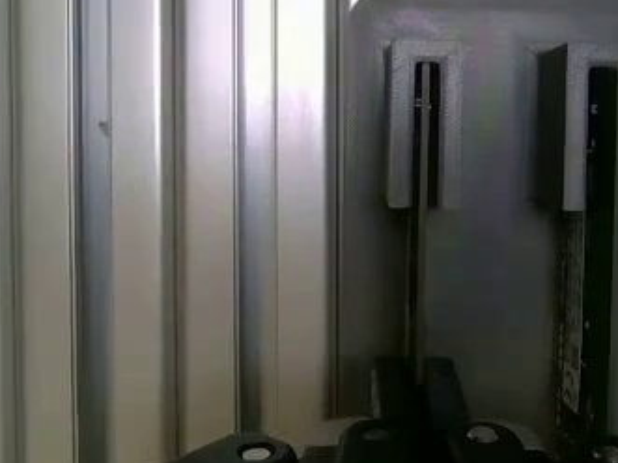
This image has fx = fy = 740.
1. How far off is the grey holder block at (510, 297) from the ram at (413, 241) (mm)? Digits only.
29
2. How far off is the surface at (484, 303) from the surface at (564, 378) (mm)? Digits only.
25
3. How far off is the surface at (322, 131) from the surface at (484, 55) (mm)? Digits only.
43
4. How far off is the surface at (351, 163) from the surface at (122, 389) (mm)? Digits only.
79
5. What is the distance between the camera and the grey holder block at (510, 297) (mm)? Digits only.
175
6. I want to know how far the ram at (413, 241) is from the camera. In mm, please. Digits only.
167
